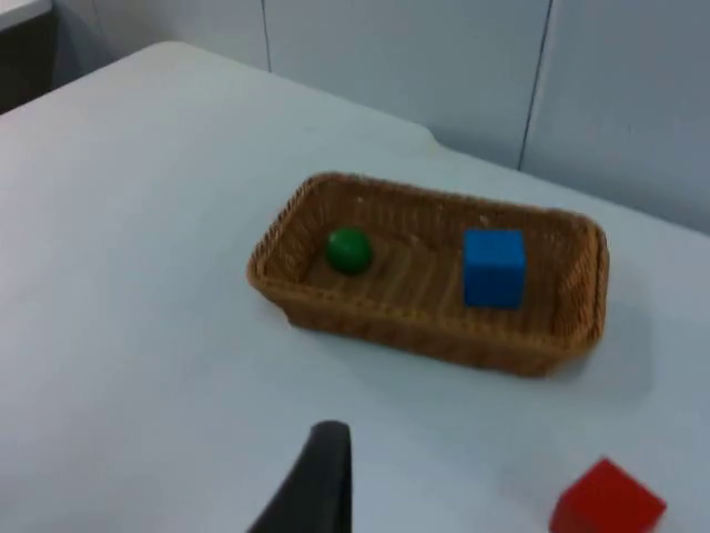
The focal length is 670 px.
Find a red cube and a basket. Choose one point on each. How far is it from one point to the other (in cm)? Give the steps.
Red cube: pixel (606, 503), depth: about 43.0 cm
Basket: pixel (412, 327), depth: about 53.4 cm
Offset in the image plane: about 15.4 cm
Depth offset = 53.4 - 43.0 = 10.4 cm
Total distance = sqrt(offset in the image plane^2 + depth offset^2) = sqrt(15.4^2 + 10.4^2) = 18.6 cm
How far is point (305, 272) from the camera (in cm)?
64.8
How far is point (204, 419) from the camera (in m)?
0.543
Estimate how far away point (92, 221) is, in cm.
73.6
